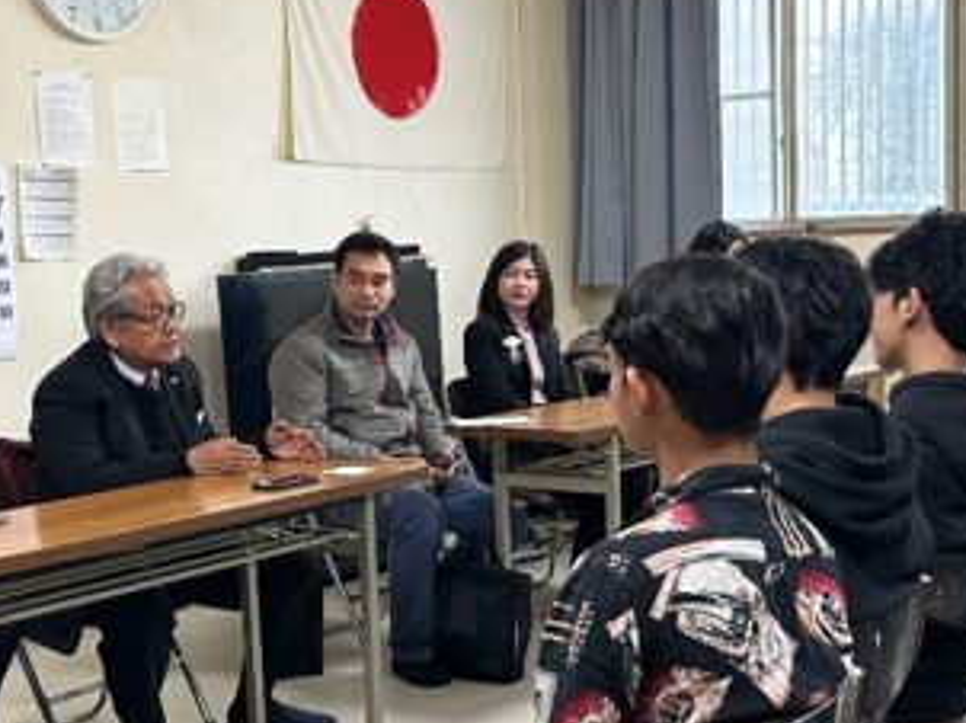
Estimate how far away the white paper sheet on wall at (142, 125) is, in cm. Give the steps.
Edge pixels: (135, 78), (142, 173)
Actual span ≈ 31.1 cm
Span in pixels = √((142 - 135)² + (173 - 78)²) = 95 px
Focal length ≈ 1730 px
Distance = focal length × actual span / span in pixels = 1730 × 31.1 / 95 = 566.3 cm
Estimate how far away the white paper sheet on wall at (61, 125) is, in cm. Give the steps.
Edge pixels: (62, 71), (68, 166)
Actual span ≈ 29.9 cm
Span in pixels = √((68 - 62)² + (166 - 71)²) = 95 px
Distance = focal length × actual span / span in pixels = 1730 × 29.9 / 95 = 544.5 cm
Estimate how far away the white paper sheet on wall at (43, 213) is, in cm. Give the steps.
Edge pixels: (47, 163), (50, 262)
Actual span ≈ 30.9 cm
Span in pixels = √((50 - 47)² + (262 - 163)²) = 99 px
Distance = focal length × actual span / span in pixels = 1730 × 30.9 / 99 = 540.0 cm
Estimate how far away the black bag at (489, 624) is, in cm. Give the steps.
Edge pixels: (482, 548), (482, 683)
Actual span ≈ 35.7 cm
Span in pixels = 683 - 548 = 135 px
Distance = focal length × actual span / span in pixels = 1730 × 35.7 / 135 = 457.5 cm
